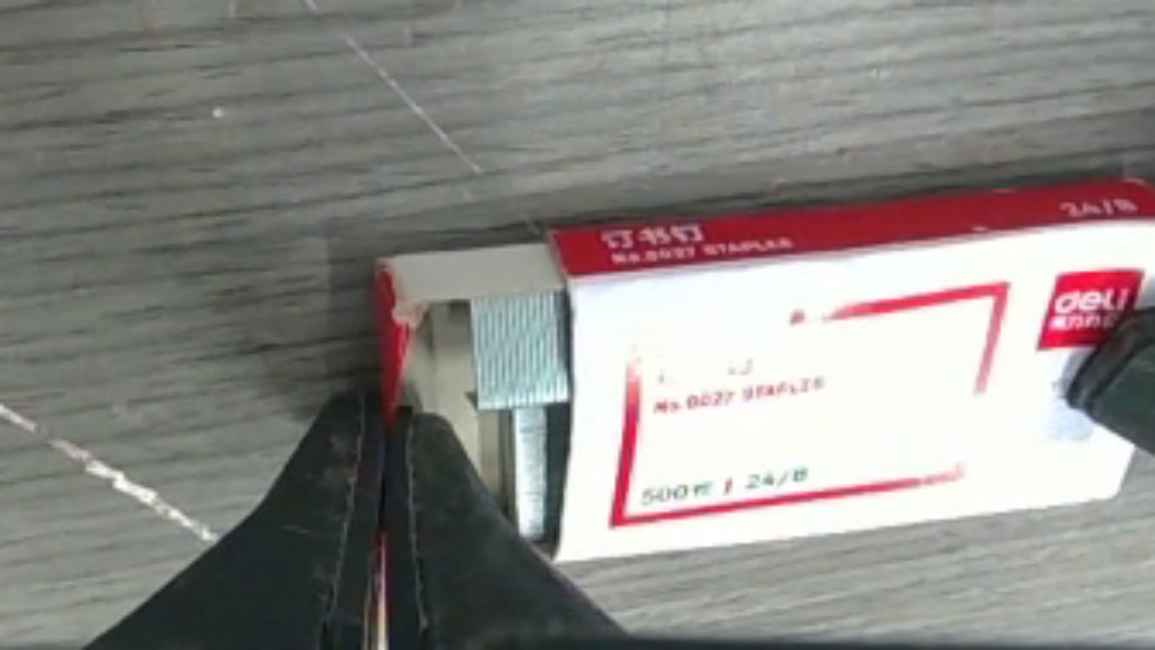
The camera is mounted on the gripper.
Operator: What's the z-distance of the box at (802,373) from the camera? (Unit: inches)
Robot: 5.6 in
